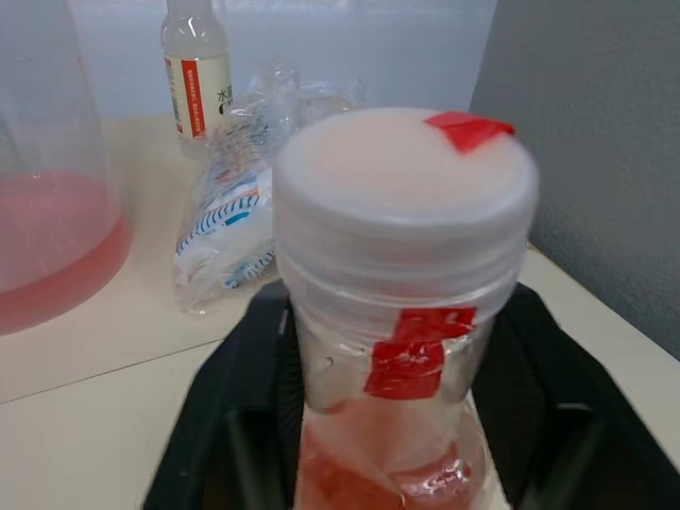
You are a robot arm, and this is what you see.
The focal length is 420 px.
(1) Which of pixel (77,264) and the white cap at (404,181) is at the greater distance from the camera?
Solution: pixel (77,264)
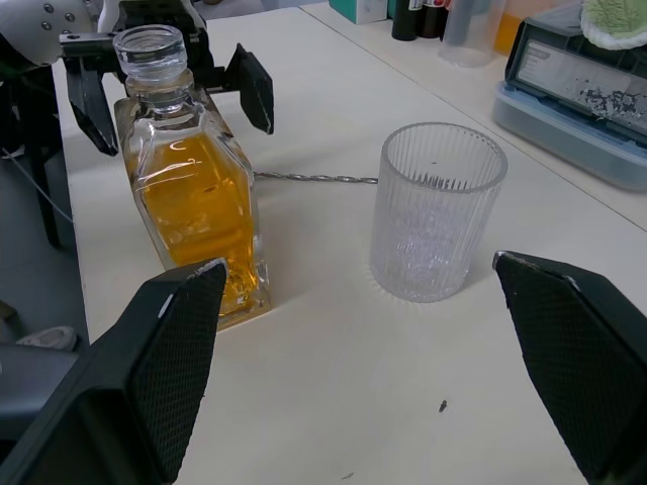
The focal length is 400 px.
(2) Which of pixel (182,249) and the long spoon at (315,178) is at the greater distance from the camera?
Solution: the long spoon at (315,178)
